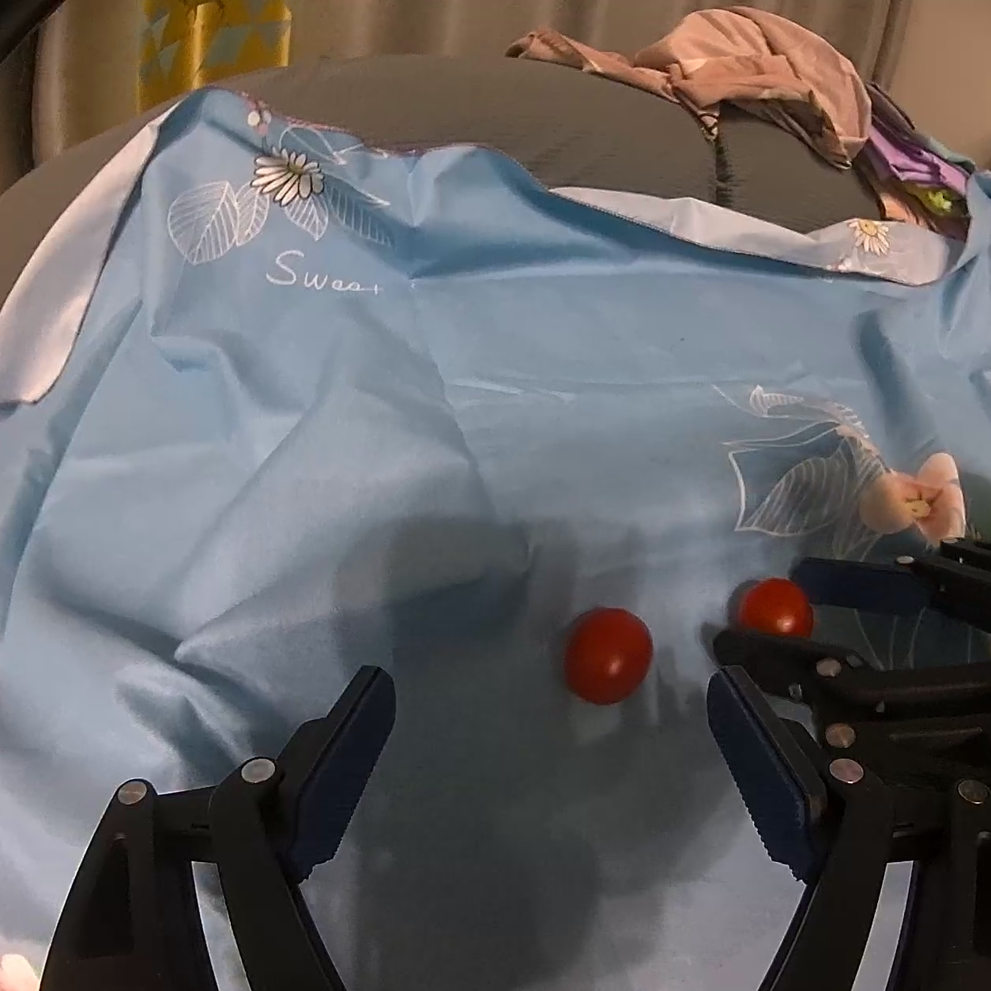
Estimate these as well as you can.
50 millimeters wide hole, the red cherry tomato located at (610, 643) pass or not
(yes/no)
yes
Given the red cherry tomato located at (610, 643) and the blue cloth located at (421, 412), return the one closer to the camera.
red cherry tomato
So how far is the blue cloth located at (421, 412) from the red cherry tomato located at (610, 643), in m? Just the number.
0.114
